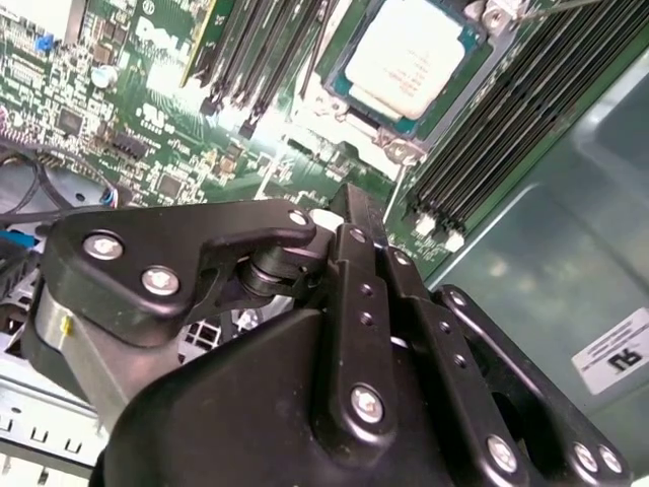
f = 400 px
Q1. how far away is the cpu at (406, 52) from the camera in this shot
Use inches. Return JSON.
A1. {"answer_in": 7.0}

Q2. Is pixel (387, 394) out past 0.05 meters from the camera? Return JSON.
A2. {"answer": true}

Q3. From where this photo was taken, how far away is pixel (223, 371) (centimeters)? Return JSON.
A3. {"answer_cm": 6.4}

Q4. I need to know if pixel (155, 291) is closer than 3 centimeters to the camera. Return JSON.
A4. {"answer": false}

